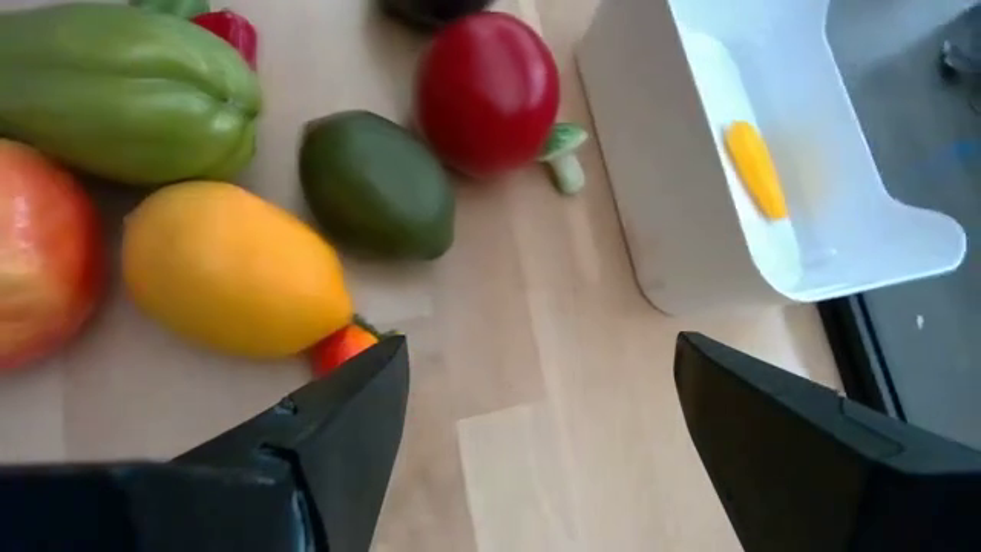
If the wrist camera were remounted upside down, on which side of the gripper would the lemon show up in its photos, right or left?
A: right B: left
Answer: A
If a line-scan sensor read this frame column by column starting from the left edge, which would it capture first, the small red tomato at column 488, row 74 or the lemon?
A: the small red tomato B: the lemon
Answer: B
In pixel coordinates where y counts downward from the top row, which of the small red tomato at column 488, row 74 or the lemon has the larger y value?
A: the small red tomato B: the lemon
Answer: B
